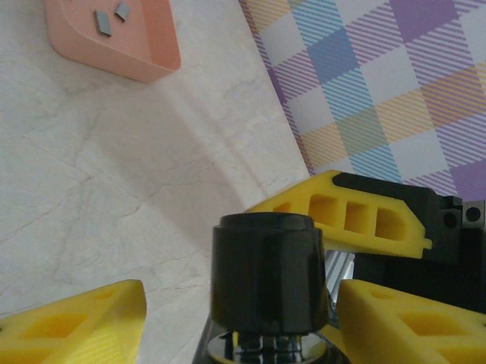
The lateral move that lines the hand up with the pink tray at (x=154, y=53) is 10.3 cm left.
The remaining forward travel before the fingers are even with the pink tray is 32.7 cm.
